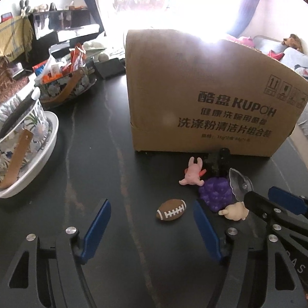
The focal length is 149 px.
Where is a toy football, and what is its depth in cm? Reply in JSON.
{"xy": [172, 209], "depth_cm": 13.6}
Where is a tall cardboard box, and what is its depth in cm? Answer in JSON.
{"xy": [202, 91], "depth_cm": 12.2}
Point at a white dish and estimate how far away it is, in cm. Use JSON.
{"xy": [38, 149], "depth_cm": 18.9}
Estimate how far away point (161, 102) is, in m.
0.14
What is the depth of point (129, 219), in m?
0.15
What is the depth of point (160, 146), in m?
0.19
